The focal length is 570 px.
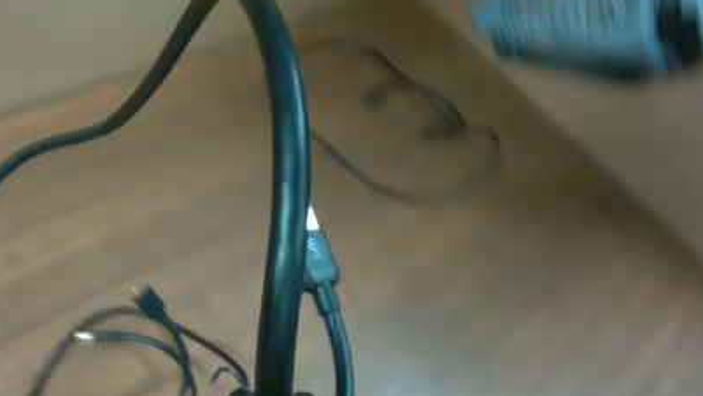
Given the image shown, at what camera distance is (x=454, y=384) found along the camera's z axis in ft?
1.901

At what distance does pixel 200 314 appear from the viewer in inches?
20.48

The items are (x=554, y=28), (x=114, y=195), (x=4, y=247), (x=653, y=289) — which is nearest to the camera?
(x=554, y=28)

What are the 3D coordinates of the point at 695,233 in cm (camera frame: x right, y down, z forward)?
(45.9, 5.0, 82.7)

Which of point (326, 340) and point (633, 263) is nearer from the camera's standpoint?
point (326, 340)

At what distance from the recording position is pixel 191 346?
1.642 ft

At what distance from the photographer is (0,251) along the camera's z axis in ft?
1.576

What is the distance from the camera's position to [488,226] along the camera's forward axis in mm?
723

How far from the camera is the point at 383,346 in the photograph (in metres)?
0.575

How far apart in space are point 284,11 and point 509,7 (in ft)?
1.827

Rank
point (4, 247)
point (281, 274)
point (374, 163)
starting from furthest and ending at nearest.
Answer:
point (374, 163)
point (4, 247)
point (281, 274)

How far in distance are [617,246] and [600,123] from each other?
7.00 inches

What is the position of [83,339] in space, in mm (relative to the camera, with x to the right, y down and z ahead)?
(-234, 123, 466)

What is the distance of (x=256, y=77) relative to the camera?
72.9cm

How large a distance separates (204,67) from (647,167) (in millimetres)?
612

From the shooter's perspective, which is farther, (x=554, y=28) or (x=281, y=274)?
(x=554, y=28)

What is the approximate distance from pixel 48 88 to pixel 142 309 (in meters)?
0.272

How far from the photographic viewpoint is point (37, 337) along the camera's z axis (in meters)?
0.452

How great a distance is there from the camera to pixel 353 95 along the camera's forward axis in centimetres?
77.3

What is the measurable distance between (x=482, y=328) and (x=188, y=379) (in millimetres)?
321

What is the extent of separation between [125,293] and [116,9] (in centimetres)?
29.6

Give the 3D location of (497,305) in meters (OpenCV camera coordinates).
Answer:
(0.160, 0.121, 0.657)

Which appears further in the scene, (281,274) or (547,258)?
(547,258)
